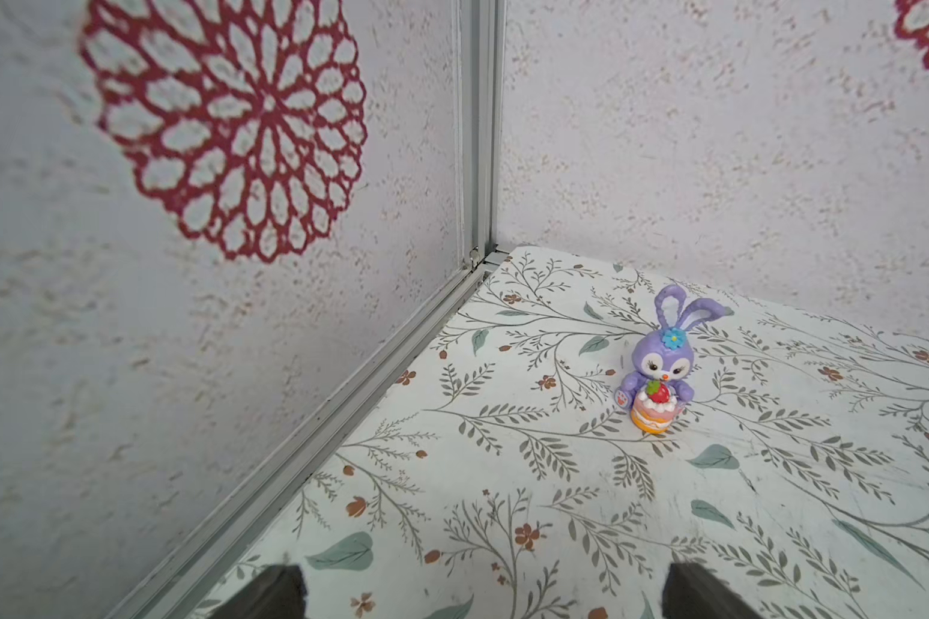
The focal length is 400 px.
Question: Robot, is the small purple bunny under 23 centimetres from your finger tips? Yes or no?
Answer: yes

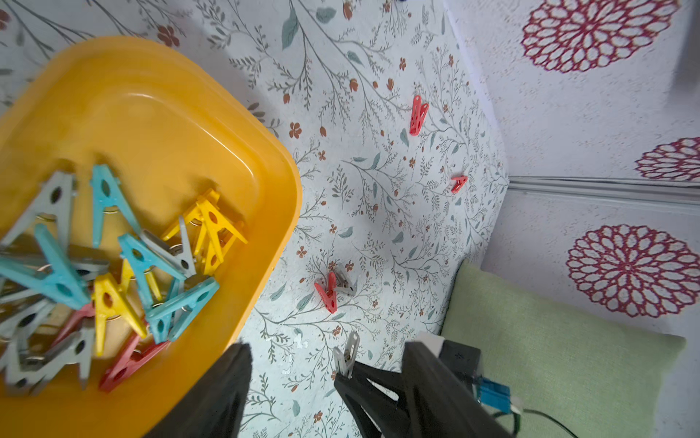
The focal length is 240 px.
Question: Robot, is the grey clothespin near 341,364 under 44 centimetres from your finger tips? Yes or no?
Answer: yes

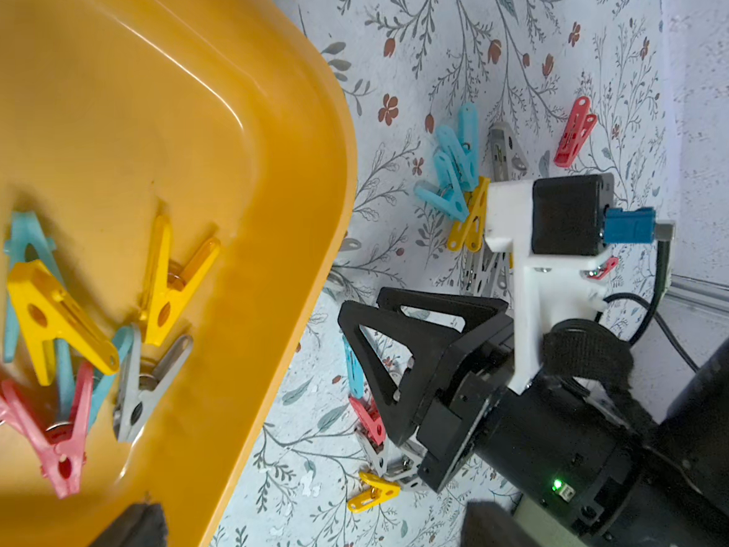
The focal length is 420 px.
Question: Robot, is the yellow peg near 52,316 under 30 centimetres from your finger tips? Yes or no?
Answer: yes

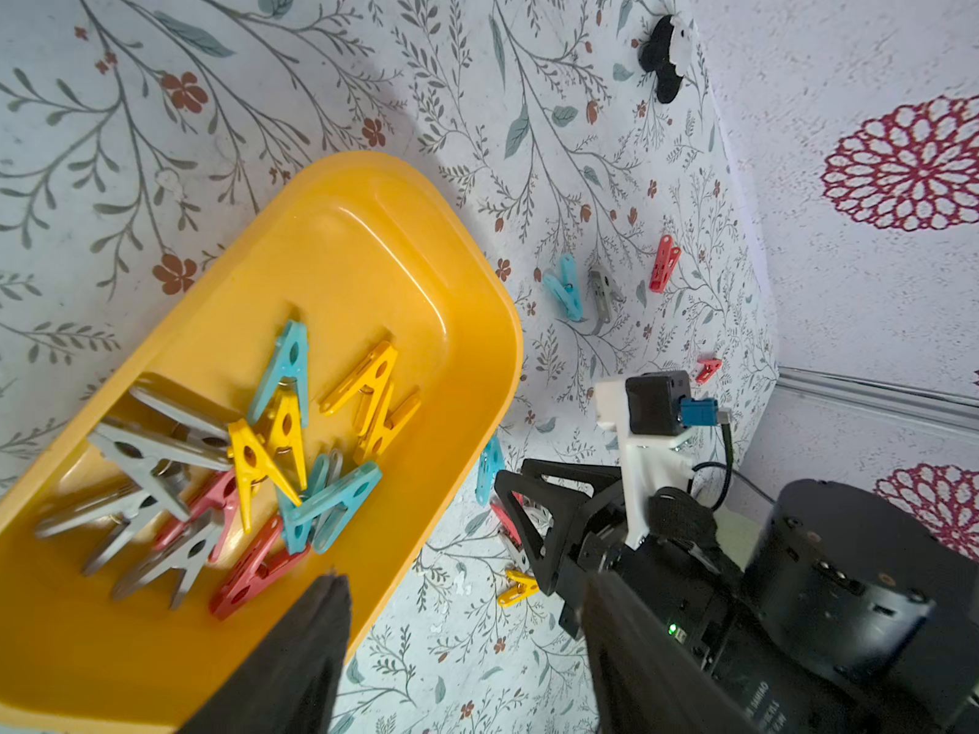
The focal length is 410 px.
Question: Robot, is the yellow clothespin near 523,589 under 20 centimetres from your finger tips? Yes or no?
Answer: no

